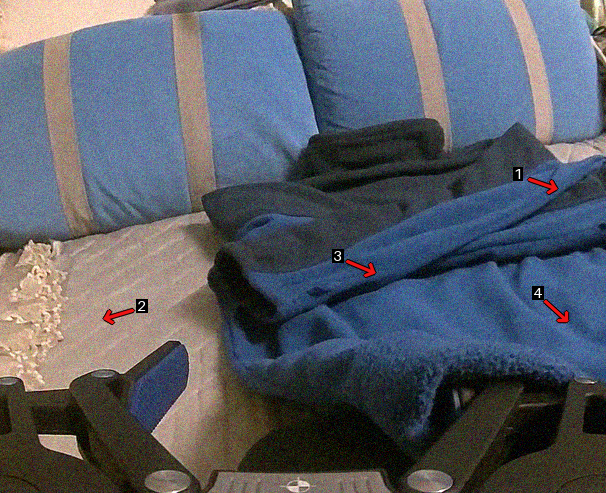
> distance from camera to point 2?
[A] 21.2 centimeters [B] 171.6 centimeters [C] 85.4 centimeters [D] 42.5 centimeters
[D] 42.5 centimeters
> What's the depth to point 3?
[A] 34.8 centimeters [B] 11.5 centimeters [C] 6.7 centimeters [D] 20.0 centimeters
[A] 34.8 centimeters
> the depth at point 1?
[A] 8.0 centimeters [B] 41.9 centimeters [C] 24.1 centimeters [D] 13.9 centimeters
[B] 41.9 centimeters
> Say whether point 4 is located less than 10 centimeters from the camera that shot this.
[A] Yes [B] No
[B] No
